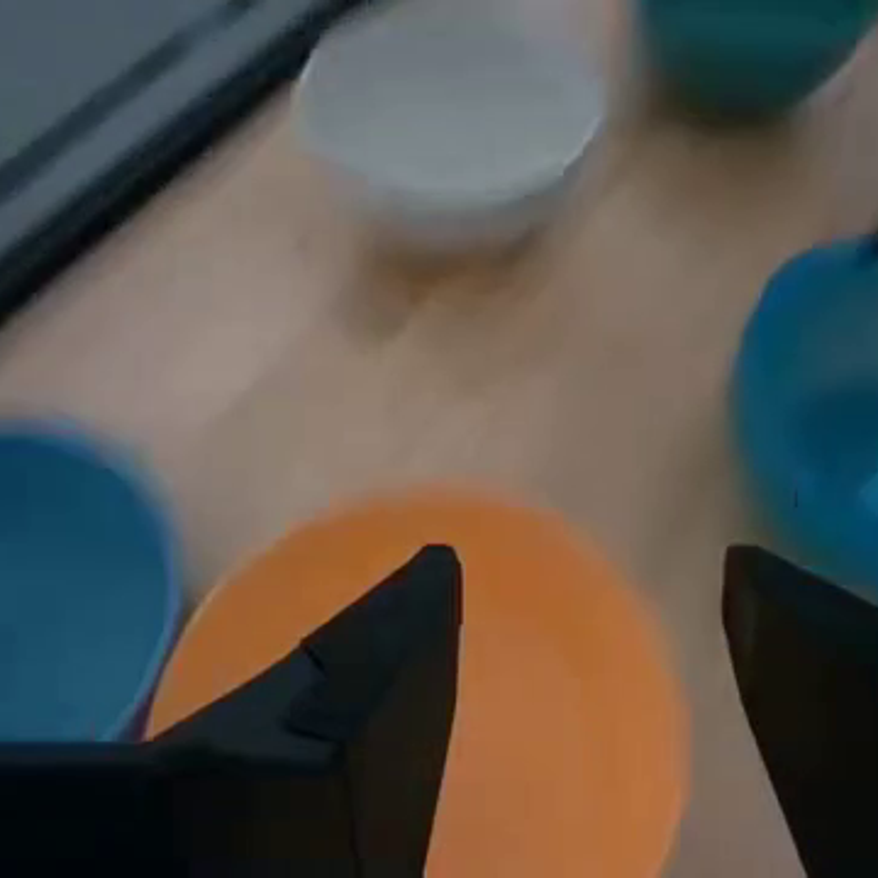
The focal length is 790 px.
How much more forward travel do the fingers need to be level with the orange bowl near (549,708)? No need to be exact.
The orange bowl near (549,708): 16 cm.

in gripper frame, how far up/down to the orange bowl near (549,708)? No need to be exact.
Go 15 cm down.

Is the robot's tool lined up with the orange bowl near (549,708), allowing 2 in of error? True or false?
false

